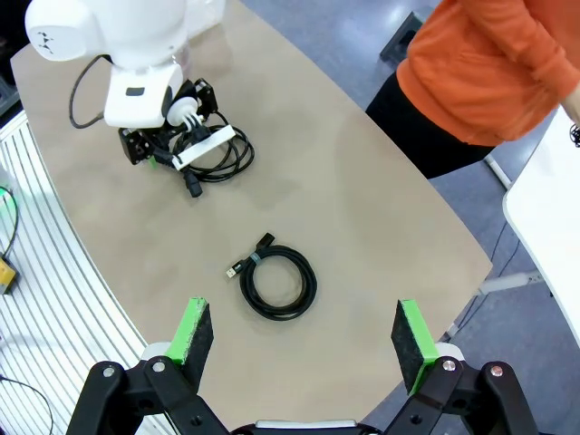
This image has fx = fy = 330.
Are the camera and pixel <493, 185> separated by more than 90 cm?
yes
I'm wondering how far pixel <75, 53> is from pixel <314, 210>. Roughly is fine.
around 45 cm
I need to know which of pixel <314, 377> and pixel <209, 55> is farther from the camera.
pixel <209, 55>
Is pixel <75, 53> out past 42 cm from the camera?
no
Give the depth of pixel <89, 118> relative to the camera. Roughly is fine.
around 57 cm
